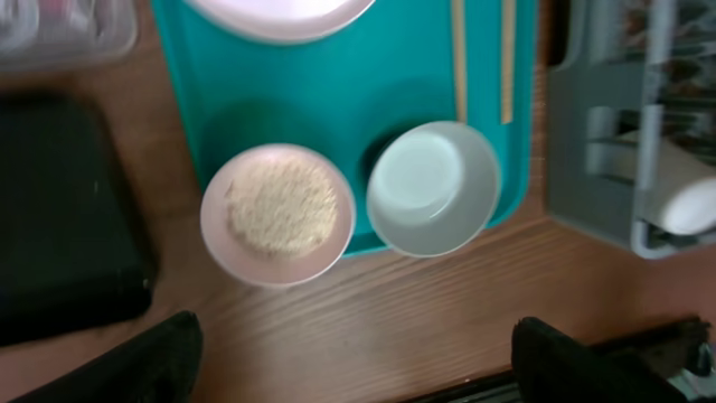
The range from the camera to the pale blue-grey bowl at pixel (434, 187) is 0.35 meters.
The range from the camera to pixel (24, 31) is 0.24 meters.
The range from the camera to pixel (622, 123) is 0.29 meters.
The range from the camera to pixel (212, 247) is 0.29 meters.
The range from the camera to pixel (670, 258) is 0.46 meters.
